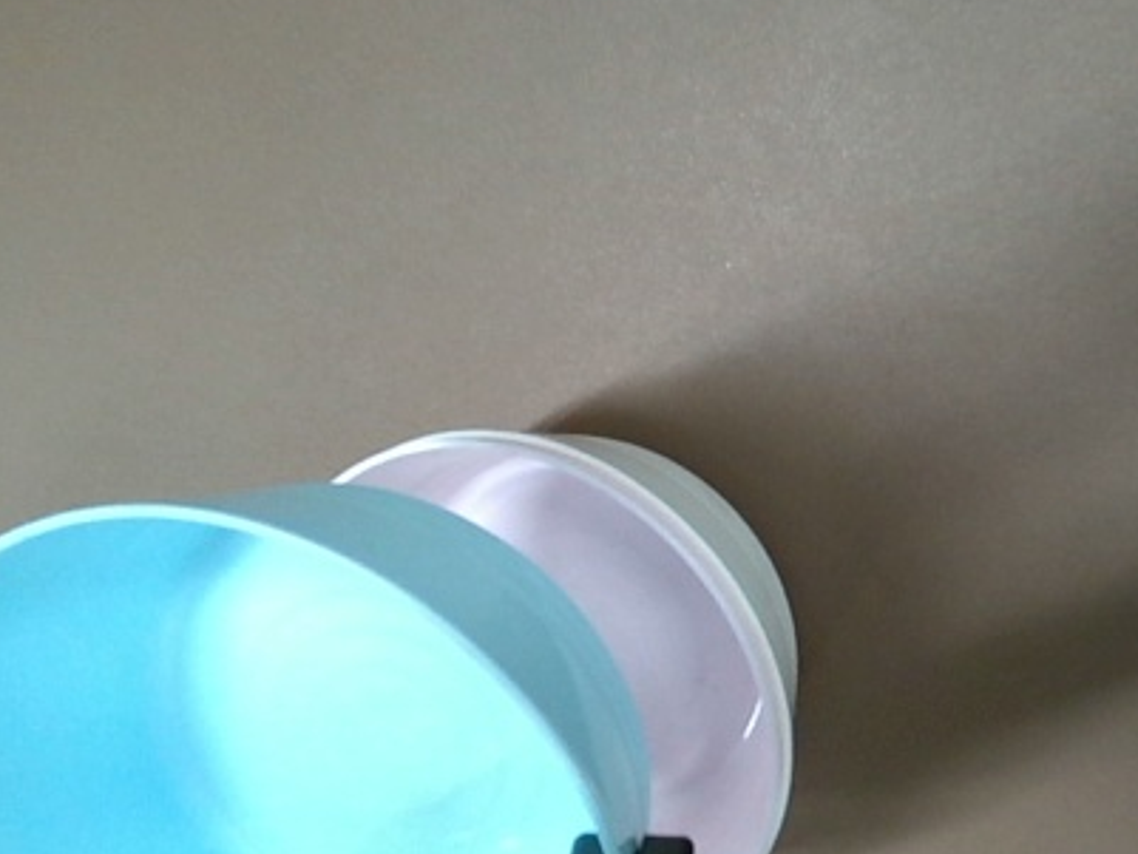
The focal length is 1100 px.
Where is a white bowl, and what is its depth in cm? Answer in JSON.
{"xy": [747, 543], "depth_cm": 24.6}
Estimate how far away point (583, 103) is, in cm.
23.8
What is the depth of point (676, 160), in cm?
23.4
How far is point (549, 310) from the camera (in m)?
0.25
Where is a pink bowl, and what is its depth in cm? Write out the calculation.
Position in the image: (688, 671)
Edges: (486, 431), (785, 806)
Size in pixels = sqrt((785 - 486)^2 + (806 - 431)^2) = 480 px
Physical size: about 10.4 cm
Depth = focal length * physical size / size in pixels = 1100 * 10.4 / 480 = 23.8 cm
